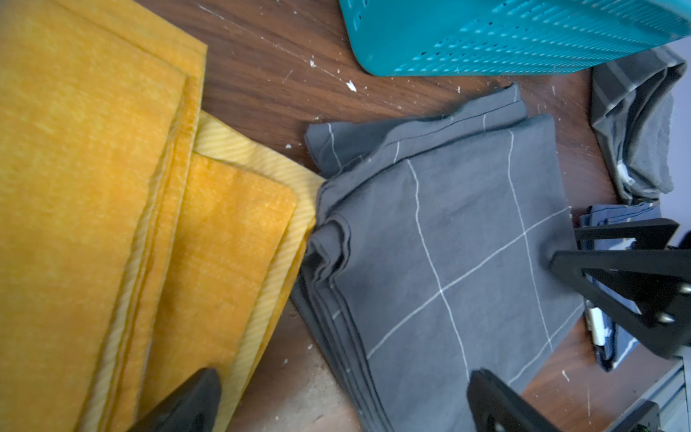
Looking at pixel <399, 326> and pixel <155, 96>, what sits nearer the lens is pixel <155, 96>.
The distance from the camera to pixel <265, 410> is 11.2 cm.
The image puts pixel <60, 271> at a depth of 7.3 cm.
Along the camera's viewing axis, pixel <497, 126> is 19.6 cm out.
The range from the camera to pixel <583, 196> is 29.1 cm.
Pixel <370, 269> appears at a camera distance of 12.7 cm.
